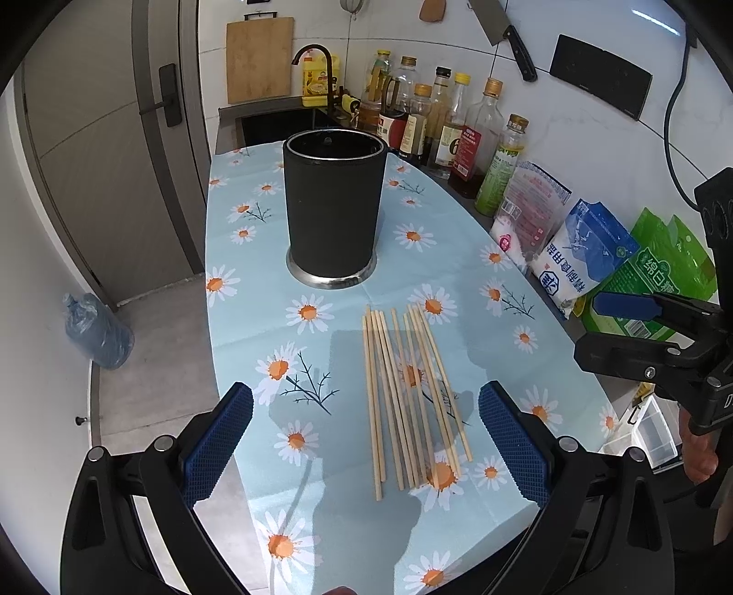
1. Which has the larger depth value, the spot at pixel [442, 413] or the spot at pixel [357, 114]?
The spot at pixel [357, 114].
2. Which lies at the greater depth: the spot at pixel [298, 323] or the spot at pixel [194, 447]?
The spot at pixel [298, 323].
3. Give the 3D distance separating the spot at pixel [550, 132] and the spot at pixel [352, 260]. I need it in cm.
~40.9 centimetres.
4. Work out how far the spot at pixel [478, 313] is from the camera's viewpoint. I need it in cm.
~34.4 centimetres.
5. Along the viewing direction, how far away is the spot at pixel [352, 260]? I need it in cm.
~33.3 centimetres.
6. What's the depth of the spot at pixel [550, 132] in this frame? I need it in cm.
~33.9 centimetres.
